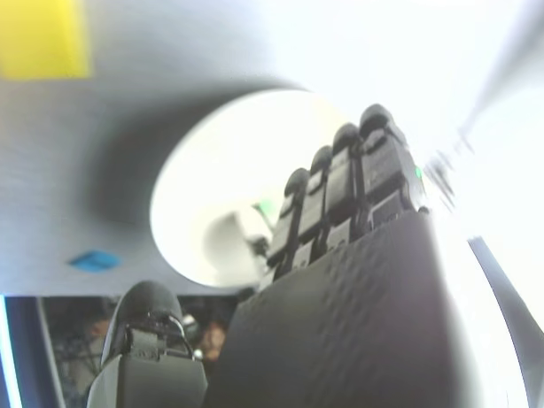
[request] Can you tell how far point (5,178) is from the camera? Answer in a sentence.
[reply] The distance from the camera to point (5,178) is 17.9 cm.
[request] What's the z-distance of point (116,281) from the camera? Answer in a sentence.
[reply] The photo places point (116,281) at a depth of 40.0 cm.
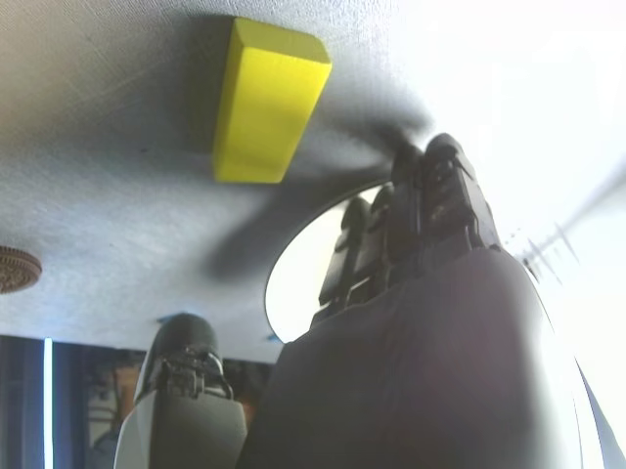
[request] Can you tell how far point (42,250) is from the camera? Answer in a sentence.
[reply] The distance from the camera to point (42,250) is 16.1 cm.
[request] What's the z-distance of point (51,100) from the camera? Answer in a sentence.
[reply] The photo places point (51,100) at a depth of 9.5 cm.
